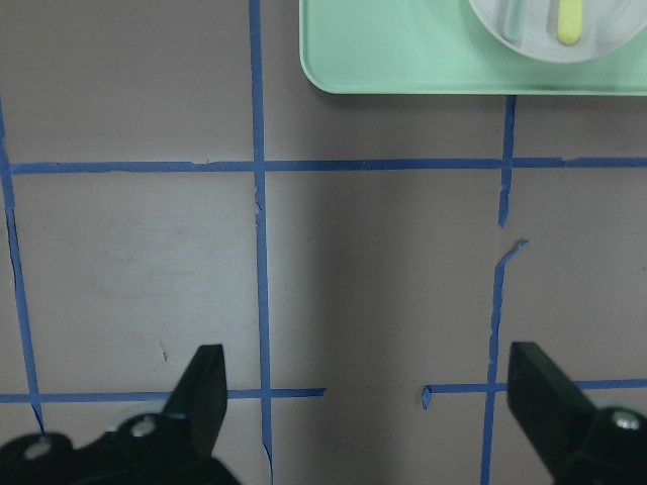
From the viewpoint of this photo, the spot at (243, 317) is forty-eight centimetres away.
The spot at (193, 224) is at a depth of forty-five centimetres.
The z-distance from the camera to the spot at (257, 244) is forty-six centimetres.
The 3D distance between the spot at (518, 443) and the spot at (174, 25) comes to fifty-five centimetres.
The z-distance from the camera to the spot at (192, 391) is twelve centimetres.
